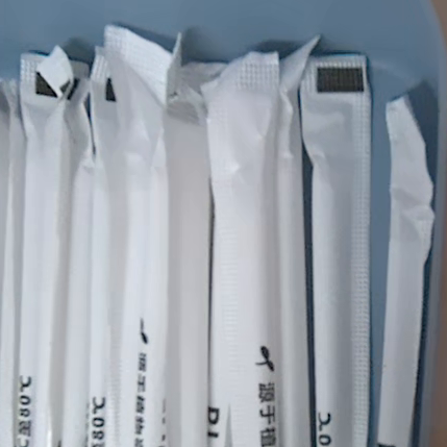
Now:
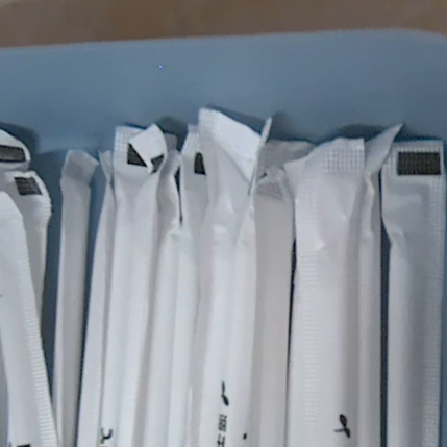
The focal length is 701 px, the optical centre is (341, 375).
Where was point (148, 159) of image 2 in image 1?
[57, 88]
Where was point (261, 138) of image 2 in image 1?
[171, 57]
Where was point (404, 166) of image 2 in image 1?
[324, 82]
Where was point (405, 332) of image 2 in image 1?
[330, 260]
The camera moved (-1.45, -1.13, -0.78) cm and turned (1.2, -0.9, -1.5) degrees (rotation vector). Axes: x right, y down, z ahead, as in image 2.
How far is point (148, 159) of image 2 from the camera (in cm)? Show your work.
Same point in image 1: (57, 88)
Lens distortion: small, but non-square pixels can throw off triangulation
Depth by eye ≈ 17.8 cm
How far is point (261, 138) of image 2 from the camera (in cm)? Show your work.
Same point in image 1: (171, 57)
Lens distortion: small, but non-square pixels can throw off triangulation
Depth by eye ≈ 16.5 cm
